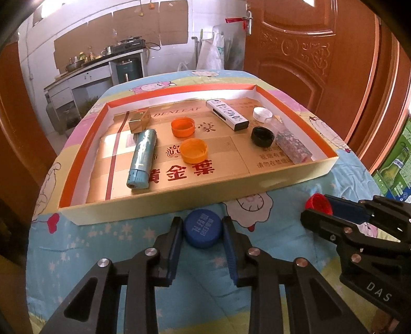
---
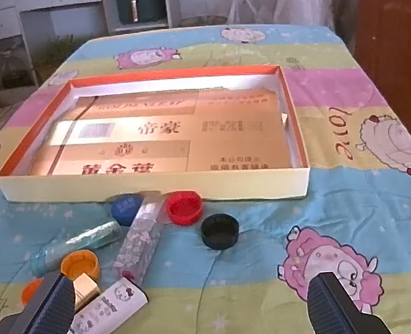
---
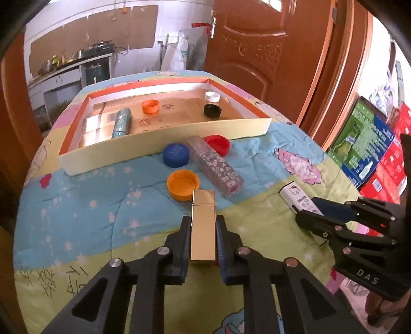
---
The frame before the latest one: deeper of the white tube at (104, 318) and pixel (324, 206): pixel (324, 206)
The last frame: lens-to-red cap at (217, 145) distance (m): 0.198
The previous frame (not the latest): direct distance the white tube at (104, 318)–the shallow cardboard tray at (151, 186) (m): 0.129
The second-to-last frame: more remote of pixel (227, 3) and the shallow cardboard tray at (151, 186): pixel (227, 3)
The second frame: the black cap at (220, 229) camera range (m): 0.294
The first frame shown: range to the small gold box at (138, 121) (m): 0.189
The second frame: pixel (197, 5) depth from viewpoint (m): 2.158
